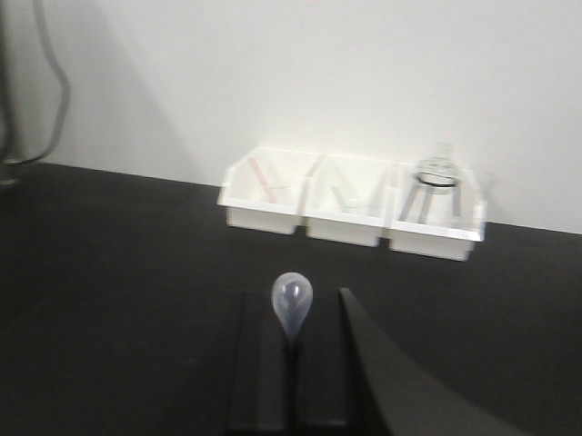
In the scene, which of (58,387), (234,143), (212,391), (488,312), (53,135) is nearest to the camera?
(212,391)

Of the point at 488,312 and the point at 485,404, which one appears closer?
the point at 485,404

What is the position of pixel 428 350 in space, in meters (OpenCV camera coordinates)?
(0.174, 0.185, 0.567)

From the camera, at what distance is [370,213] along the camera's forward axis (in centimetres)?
96.0

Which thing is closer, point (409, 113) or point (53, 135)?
point (409, 113)

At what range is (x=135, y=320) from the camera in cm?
58.8

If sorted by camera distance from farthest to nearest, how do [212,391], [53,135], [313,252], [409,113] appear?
1. [53,135]
2. [409,113]
3. [313,252]
4. [212,391]

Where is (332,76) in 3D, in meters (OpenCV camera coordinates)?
(0.086, -0.264, 0.929)

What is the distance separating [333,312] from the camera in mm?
107

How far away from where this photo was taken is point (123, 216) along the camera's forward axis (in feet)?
2.923

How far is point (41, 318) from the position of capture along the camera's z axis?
581 mm

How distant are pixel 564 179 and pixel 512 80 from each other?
0.229 meters

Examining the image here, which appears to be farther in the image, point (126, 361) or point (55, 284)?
point (55, 284)

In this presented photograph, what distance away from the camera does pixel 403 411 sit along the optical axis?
68mm

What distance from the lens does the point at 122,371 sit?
50.1cm

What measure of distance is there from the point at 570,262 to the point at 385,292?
383 millimetres

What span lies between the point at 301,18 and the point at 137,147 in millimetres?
499

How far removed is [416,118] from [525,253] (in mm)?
333

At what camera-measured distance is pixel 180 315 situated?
1.974 ft

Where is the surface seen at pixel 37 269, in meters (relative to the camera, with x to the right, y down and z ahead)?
(-0.389, 0.101, 0.693)

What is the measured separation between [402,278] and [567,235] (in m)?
0.435

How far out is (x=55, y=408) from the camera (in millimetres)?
451

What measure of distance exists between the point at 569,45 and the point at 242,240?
69.1cm
